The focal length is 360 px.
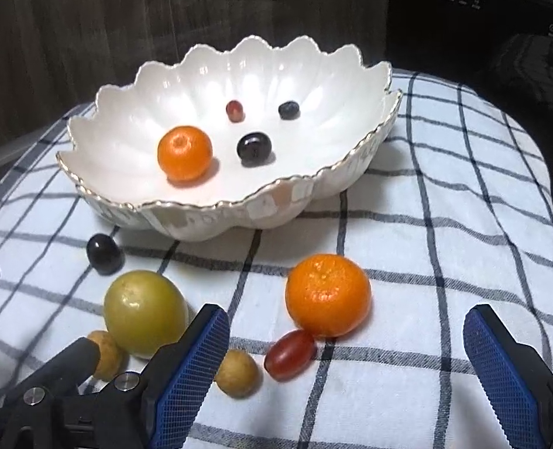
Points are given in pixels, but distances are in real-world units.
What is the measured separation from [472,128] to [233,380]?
1.036ft

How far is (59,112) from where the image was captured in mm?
558

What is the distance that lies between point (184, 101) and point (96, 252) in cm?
20.8

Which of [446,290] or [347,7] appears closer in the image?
[446,290]

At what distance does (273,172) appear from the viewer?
11.35 inches

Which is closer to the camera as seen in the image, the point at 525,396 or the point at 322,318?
the point at 525,396

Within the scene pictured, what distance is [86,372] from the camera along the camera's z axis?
12.9 centimetres

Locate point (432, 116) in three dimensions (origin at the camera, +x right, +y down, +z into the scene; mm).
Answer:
(160, -113, 339)

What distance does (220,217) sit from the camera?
0.195 metres

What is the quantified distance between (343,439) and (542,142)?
0.442 meters

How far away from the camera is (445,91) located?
373 millimetres

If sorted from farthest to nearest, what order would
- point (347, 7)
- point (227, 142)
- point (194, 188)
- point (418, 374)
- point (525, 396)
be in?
1. point (347, 7)
2. point (227, 142)
3. point (194, 188)
4. point (418, 374)
5. point (525, 396)

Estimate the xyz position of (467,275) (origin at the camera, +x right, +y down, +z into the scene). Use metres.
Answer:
(0.114, 0.032, 0.194)

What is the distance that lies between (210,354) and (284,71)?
0.334 metres

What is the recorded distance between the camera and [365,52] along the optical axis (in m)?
0.670

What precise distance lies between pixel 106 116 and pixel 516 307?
1.212 ft

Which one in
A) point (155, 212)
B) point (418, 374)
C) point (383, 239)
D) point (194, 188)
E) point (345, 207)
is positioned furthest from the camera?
point (194, 188)

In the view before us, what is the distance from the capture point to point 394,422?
0.474 ft

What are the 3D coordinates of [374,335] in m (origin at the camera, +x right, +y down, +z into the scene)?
(0.051, 0.060, 0.181)

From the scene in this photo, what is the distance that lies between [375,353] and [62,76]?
0.641 metres

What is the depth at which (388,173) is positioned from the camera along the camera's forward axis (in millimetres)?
276

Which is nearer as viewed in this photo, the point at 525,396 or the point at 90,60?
the point at 525,396

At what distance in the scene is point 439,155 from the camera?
0.950 feet
